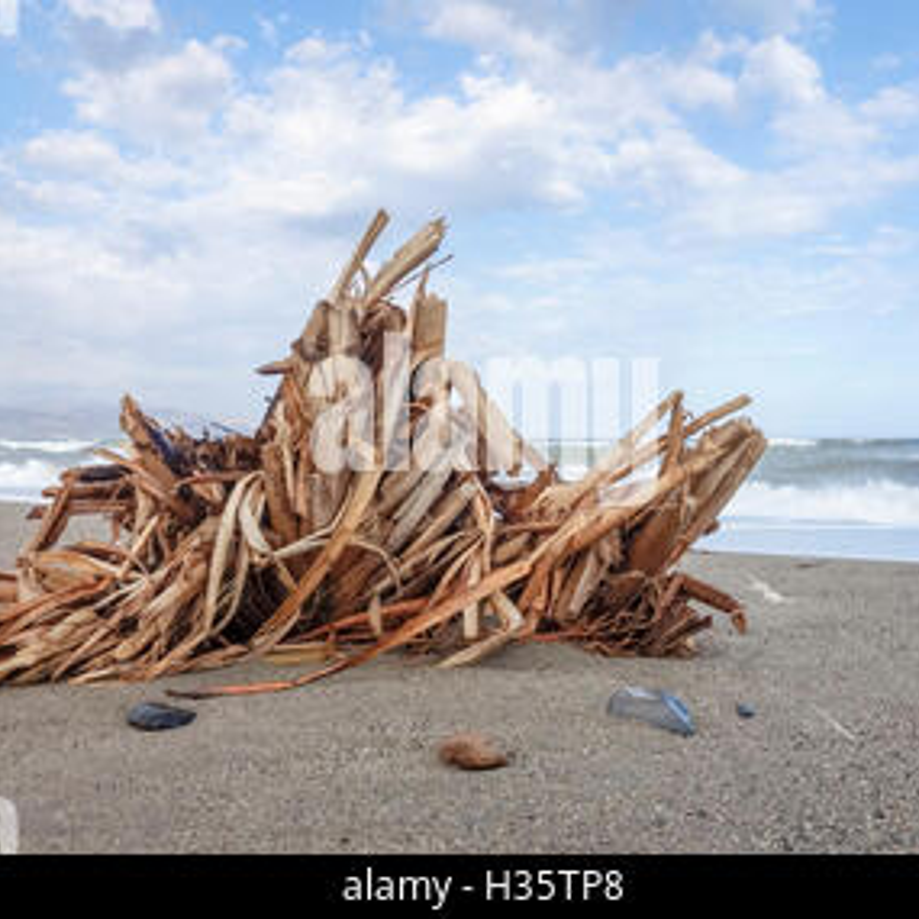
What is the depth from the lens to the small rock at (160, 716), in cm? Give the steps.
Edges: (126, 716), (196, 716)
Physical size parallel to the image plane ≈ 11.8 cm
Apparent size = 196 − 126 = 70 px
Focal length ≈ 920 px
Distance from the camera = focal length × physical size ÷ apparent size = 920 × 11.8 ÷ 70 = 155.1 cm
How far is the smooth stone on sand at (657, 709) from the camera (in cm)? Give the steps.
Edges: (607, 701), (696, 727)
Physical size parallel to the image plane ≈ 16.5 cm
Apparent size = √((696 − 607)² + (727 − 701)²) = 93 px
Distance from the camera = focal length × physical size ÷ apparent size = 920 × 16.5 ÷ 93 = 163.2 cm
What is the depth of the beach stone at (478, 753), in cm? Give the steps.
Edges: (437, 751), (511, 756)
Physical size parallel to the image plane ≈ 11.2 cm
Apparent size = √((511 − 437)² + (756 − 751)²) = 74 px
Distance from the camera = focal length × physical size ÷ apparent size = 920 × 11.2 ÷ 74 = 139.2 cm
